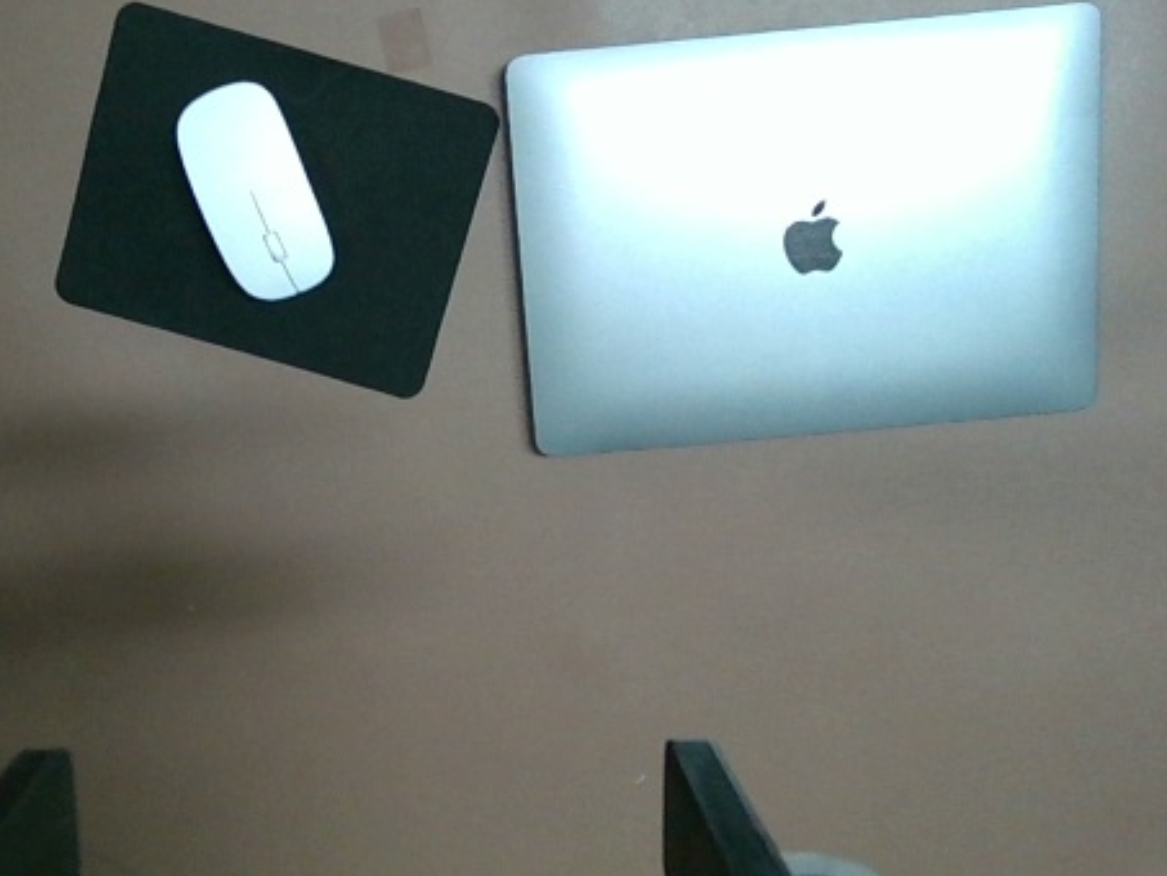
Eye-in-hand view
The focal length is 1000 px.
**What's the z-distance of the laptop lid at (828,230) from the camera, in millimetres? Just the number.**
521

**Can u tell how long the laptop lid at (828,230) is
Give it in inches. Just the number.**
11.9

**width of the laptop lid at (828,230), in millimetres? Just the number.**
209

